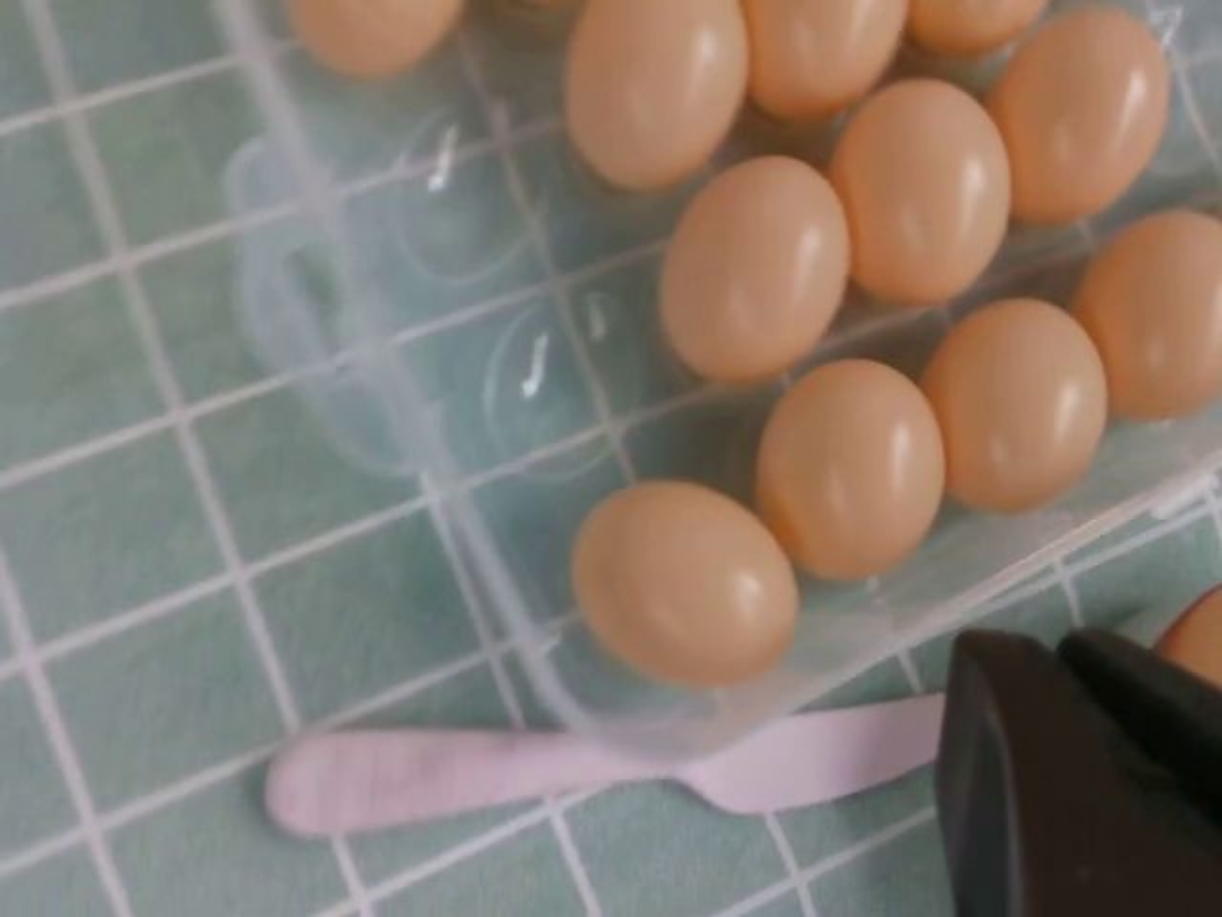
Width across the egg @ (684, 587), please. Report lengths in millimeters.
Around 49mm.
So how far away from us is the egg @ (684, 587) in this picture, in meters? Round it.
Around 0.24m.
